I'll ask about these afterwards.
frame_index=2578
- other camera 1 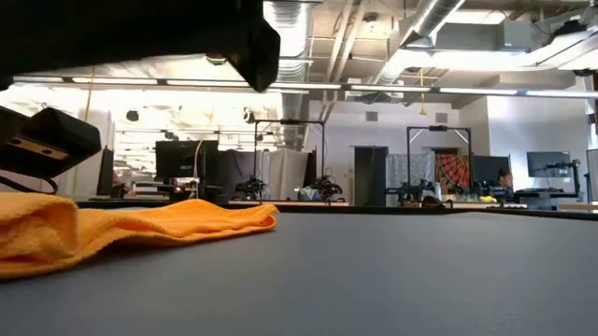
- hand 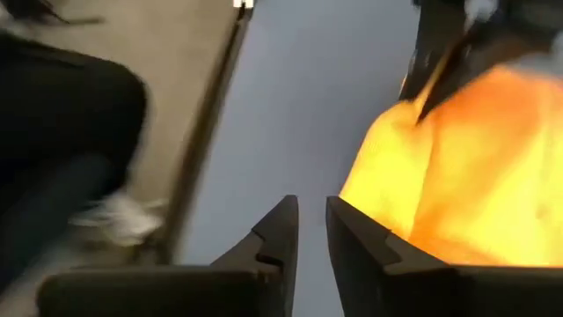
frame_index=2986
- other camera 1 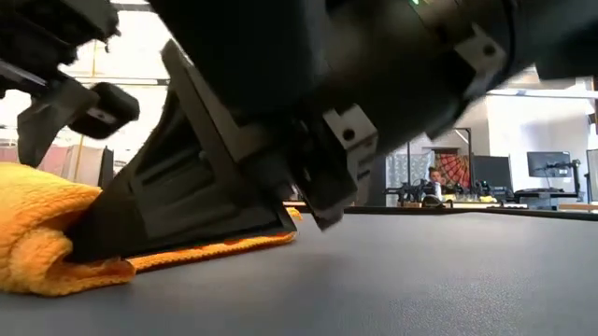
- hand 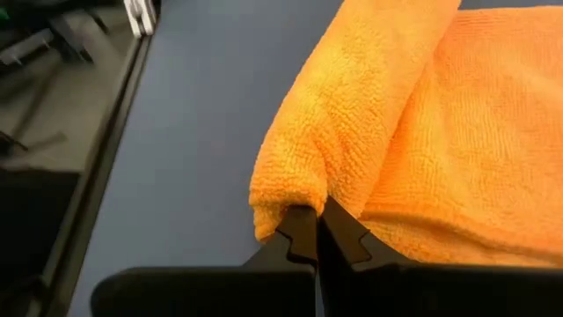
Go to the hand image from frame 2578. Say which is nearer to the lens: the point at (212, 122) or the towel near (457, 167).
the towel near (457, 167)
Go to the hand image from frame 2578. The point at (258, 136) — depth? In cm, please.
23.2 cm
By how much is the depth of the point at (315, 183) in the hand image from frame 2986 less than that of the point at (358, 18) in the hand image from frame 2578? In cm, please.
20.6 cm
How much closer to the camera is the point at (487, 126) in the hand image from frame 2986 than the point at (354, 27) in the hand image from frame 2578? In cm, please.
13.9 cm
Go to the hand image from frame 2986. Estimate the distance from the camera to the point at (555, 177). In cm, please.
13.4 cm
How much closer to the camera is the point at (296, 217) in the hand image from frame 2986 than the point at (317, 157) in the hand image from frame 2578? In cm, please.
13.8 cm
